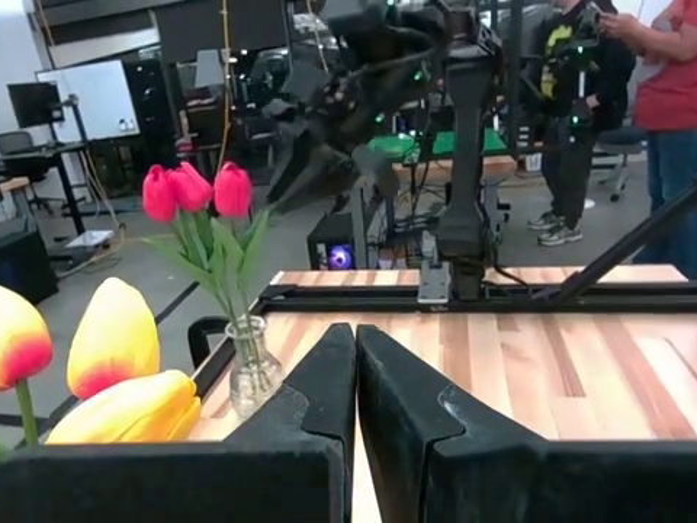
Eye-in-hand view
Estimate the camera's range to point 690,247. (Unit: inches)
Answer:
87.9 in
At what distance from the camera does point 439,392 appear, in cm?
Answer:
7.3 cm
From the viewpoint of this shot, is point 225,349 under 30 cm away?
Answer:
Nope
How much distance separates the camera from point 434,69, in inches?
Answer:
19.0 in
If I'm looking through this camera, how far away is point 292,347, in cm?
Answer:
74.8 cm
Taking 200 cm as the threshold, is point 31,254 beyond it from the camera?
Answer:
Yep
